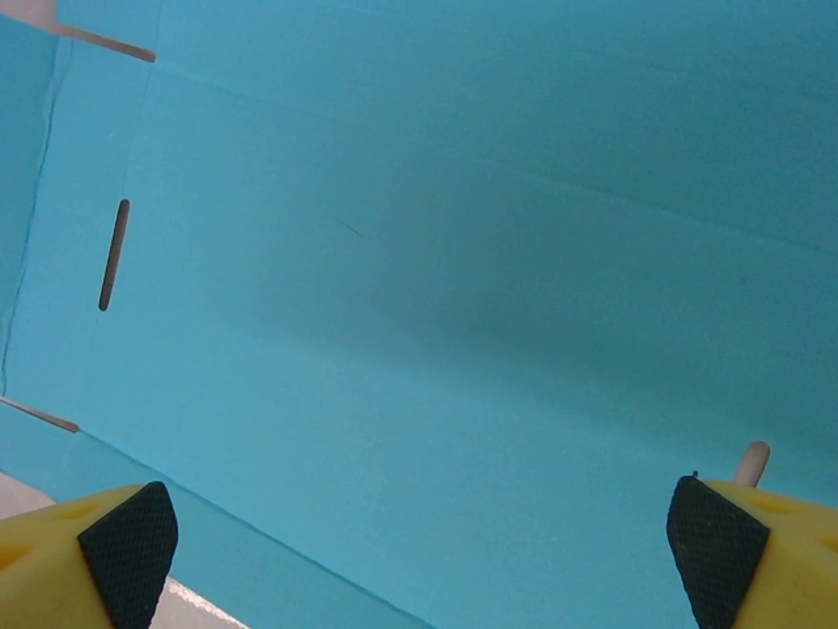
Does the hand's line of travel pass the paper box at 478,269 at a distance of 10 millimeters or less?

no

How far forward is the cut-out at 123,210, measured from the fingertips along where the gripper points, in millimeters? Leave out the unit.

105

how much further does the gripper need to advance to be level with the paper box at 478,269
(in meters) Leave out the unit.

0.060

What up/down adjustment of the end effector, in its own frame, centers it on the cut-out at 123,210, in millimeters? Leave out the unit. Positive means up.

28

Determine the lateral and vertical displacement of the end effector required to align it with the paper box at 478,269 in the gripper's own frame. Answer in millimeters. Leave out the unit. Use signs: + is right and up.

16, 23

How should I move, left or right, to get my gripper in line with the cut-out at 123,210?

left

